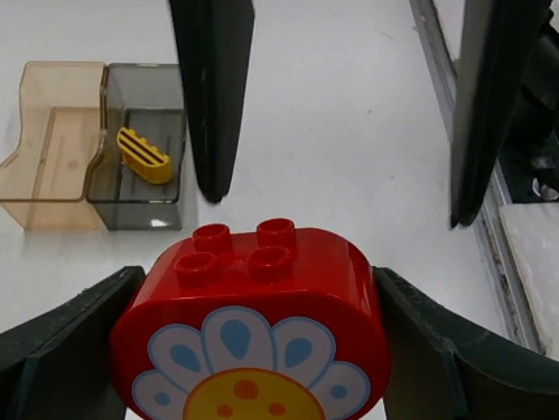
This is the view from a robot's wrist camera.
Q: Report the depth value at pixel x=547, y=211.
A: 0.536 meters
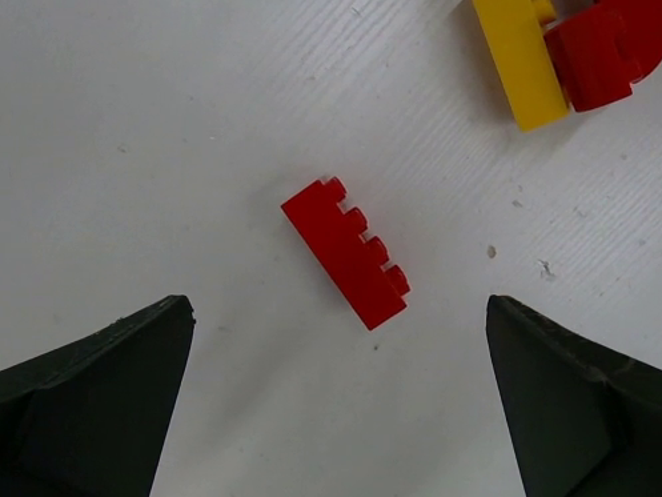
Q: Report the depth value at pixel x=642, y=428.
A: 0.066 meters
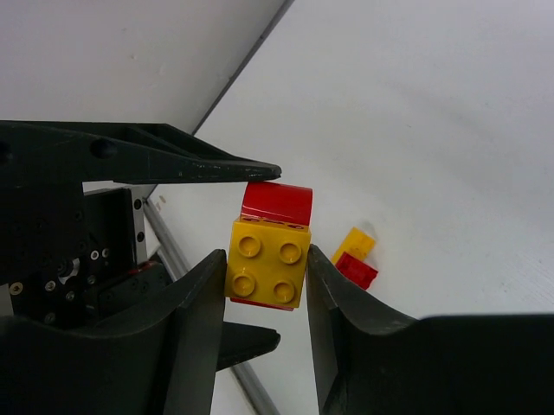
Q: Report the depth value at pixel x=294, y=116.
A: 0.614 meters
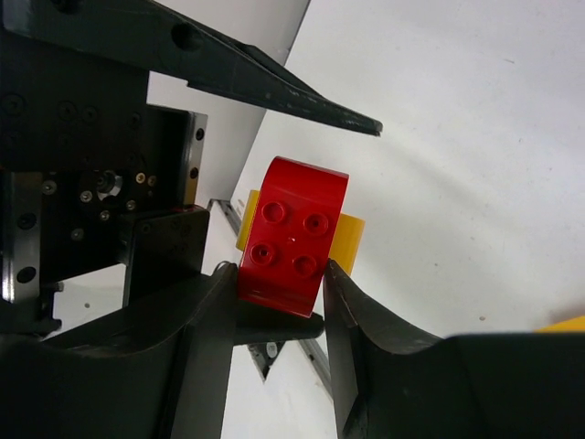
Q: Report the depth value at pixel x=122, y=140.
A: 0.136 meters
